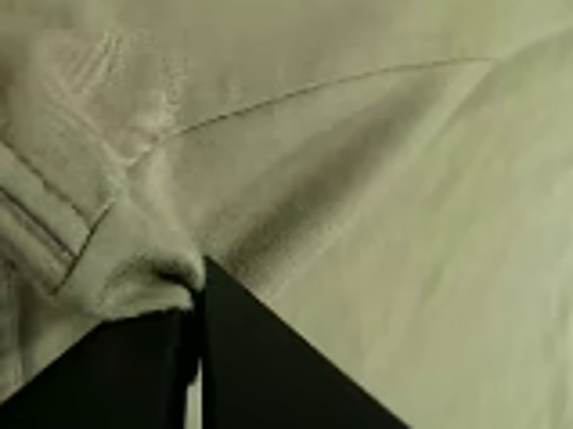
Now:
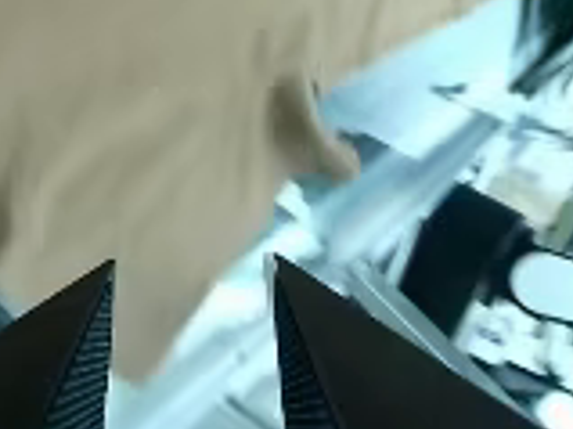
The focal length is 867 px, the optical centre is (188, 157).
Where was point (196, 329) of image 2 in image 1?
out of view
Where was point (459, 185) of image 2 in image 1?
out of view
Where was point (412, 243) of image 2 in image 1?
out of view
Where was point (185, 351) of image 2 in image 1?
out of view
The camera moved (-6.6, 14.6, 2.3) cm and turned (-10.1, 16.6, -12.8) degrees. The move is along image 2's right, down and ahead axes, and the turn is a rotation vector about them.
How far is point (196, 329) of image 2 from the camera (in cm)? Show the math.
In image 1: out of view, so can't triangulate
Depth ≈ 50.5 cm
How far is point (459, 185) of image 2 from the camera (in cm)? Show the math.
In image 1: out of view, so can't triangulate
Depth ≈ 80.4 cm
